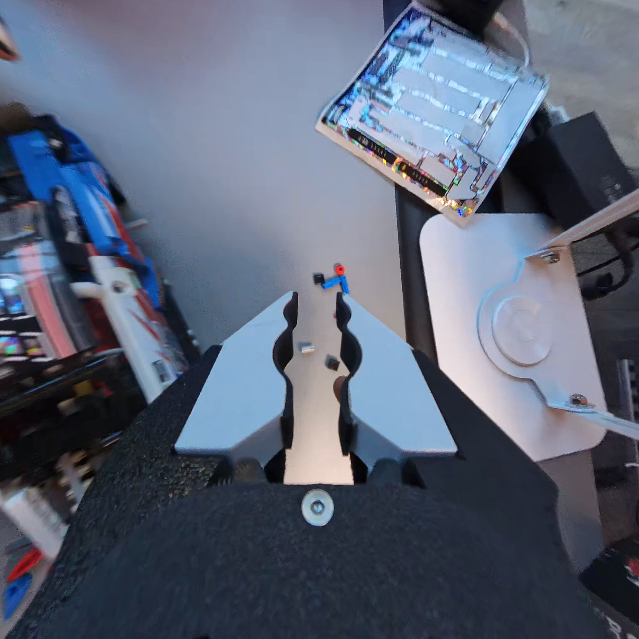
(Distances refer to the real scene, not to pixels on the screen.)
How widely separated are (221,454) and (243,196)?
0.20m

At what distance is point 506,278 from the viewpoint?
0.824 feet

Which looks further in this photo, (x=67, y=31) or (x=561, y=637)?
(x=67, y=31)

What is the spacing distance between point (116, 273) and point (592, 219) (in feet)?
1.01

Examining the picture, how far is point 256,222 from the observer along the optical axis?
215 millimetres

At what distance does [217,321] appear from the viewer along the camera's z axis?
19.8cm

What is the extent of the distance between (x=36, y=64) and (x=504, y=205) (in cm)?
40.6

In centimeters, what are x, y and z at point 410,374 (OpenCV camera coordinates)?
(2.8, 1.7, 8.3)

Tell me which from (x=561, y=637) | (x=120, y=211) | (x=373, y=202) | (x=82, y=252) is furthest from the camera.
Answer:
(x=373, y=202)

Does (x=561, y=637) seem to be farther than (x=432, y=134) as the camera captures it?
No

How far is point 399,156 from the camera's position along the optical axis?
237mm

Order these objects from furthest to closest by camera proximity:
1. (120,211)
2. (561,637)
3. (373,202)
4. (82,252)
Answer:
1. (373,202)
2. (120,211)
3. (82,252)
4. (561,637)

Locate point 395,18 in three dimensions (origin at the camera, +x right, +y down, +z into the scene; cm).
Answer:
(7.8, -30.8, 27.4)

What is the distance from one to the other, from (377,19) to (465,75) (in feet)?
0.35

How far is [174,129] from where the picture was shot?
0.21 metres

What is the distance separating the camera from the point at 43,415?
0.446 ft

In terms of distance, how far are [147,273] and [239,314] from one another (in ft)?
0.21

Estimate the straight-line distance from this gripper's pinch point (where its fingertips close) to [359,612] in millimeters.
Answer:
127

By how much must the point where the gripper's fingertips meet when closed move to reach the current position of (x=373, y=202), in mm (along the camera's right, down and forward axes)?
(48, -90, 86)

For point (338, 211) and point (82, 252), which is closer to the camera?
point (82, 252)

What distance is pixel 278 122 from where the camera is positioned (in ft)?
0.76

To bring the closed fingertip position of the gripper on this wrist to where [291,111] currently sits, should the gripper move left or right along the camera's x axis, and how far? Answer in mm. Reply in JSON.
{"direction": "left", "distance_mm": 25}

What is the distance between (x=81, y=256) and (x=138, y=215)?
7.6 cm

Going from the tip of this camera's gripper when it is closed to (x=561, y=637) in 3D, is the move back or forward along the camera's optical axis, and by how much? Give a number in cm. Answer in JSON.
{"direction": "back", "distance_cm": 11.6}

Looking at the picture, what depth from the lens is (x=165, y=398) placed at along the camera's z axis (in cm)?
7.5

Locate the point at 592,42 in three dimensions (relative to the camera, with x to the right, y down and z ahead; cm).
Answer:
(142.5, -144.6, 140.1)

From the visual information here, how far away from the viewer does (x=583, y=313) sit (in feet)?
0.86
